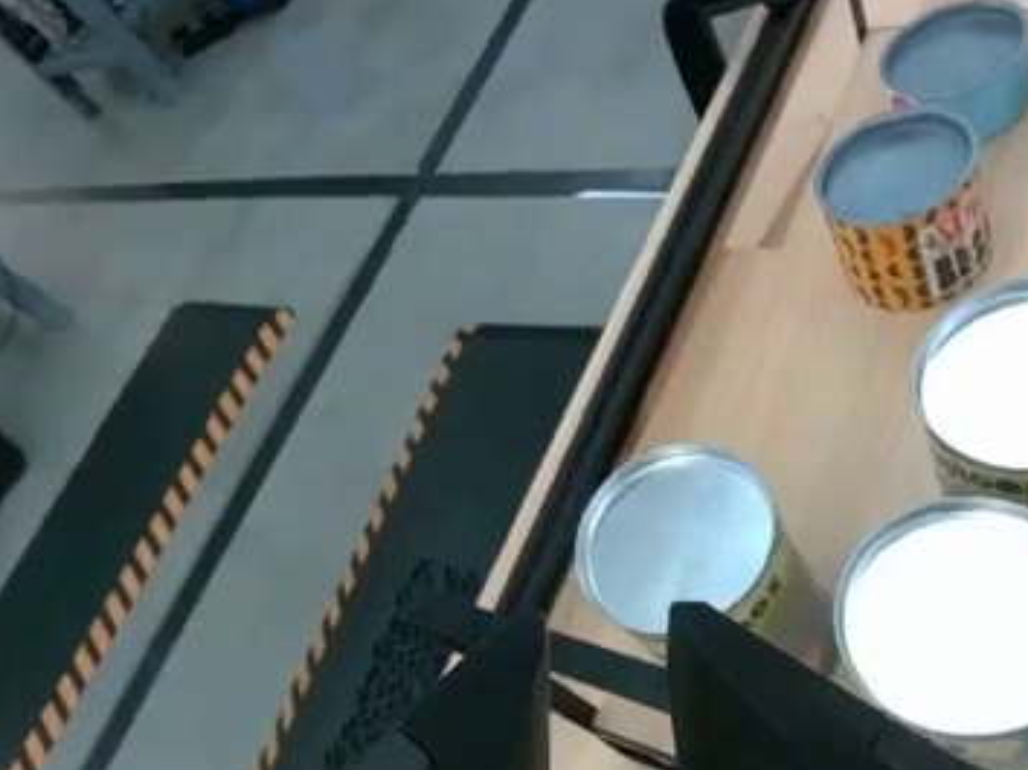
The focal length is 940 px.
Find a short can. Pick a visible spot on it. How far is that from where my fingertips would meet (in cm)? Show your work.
Where the fingertips would meet: at (604, 646), depth ≈ 11.0 cm
Short can: at (678, 541), depth ≈ 30.9 cm
Ahead = object depth - fingertip depth = 30.9 - 11.0 = 19.9 cm
Right of the fingertips ≈ 4.3 cm
Down from the fingertips ≈ 0.1 cm
Total distance = sqrt(ahead^2 + right^2 + down^2) = sqrt(19.9^2 + 4.3^2 + 0.1^2) = 20.4 cm
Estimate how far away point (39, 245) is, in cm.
315.6
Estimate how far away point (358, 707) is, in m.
0.877
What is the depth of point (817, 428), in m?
0.415
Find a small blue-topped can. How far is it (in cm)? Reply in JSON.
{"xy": [956, 56], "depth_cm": 45.1}
